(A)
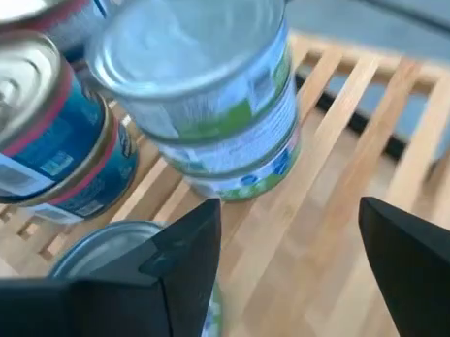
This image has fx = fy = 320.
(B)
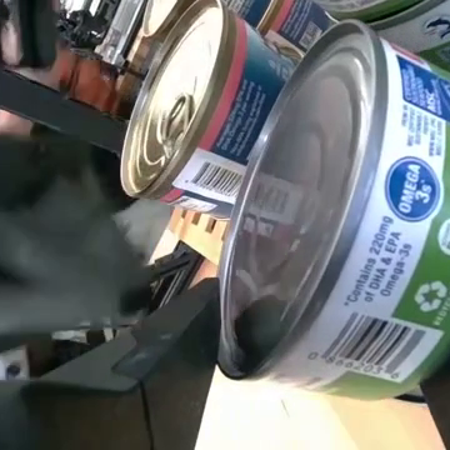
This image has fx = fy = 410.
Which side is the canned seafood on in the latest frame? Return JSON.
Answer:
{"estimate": "right"}
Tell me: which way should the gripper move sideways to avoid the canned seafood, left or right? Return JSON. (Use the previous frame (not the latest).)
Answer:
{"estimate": "right"}
